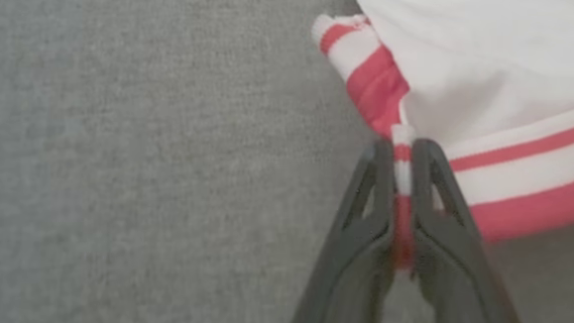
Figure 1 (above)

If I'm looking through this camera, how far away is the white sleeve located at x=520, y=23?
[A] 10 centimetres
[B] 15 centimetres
[B] 15 centimetres
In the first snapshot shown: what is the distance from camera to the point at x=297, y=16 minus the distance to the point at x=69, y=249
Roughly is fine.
3 centimetres
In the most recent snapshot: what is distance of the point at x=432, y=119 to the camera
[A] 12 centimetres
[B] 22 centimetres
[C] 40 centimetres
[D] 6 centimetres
[A] 12 centimetres
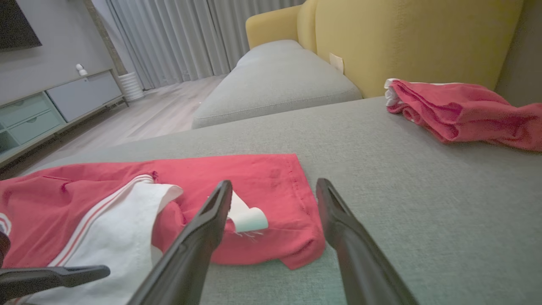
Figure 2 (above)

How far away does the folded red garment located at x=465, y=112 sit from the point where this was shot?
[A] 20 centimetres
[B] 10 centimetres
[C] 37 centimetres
[A] 20 centimetres
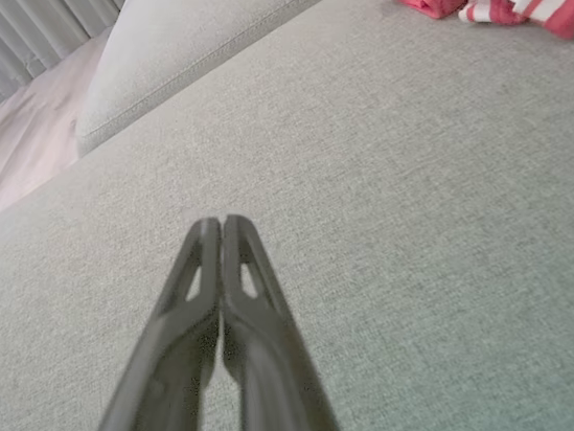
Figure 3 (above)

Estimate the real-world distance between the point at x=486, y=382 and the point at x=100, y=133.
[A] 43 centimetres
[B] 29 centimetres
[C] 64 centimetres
[C] 64 centimetres
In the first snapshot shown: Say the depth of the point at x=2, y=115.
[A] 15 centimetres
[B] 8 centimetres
[A] 15 centimetres
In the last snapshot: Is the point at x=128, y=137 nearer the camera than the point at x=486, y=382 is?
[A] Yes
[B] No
[B] No
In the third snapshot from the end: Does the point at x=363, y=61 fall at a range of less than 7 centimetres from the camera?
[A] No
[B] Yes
[A] No
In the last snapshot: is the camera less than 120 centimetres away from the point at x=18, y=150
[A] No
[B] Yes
[A] No
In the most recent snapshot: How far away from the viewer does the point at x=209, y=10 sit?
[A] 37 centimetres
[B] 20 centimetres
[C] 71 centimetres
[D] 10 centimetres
[C] 71 centimetres
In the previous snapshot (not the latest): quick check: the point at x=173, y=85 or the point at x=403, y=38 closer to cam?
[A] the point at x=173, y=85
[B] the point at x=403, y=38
[B] the point at x=403, y=38
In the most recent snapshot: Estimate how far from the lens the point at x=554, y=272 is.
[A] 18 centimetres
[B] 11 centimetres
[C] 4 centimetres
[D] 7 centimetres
[A] 18 centimetres
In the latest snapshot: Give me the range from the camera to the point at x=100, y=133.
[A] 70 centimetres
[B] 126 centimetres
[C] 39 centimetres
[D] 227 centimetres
[A] 70 centimetres
